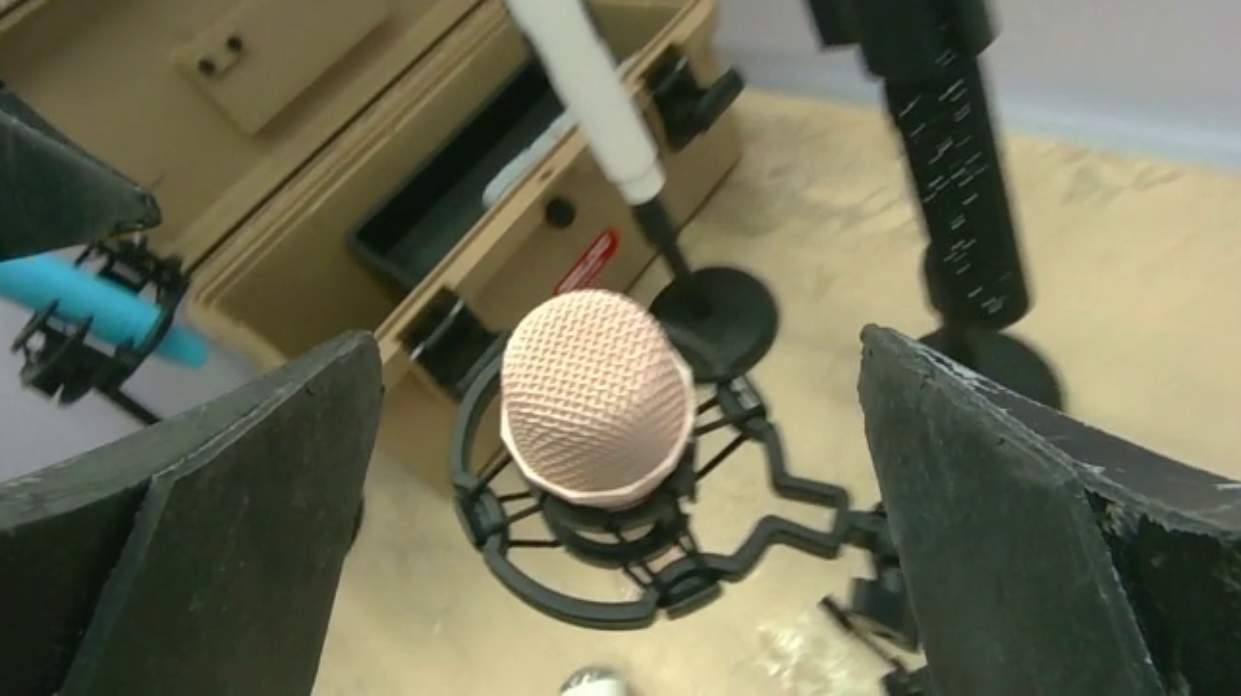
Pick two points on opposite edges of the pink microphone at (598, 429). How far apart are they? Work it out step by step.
Physical span ≈ 5.5 cm
Edges: (598, 290), (598, 508)
Span in pixels = 508 - 290 = 218 px
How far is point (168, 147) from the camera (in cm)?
67.2
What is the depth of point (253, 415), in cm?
10.2
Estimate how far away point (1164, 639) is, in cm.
6.3
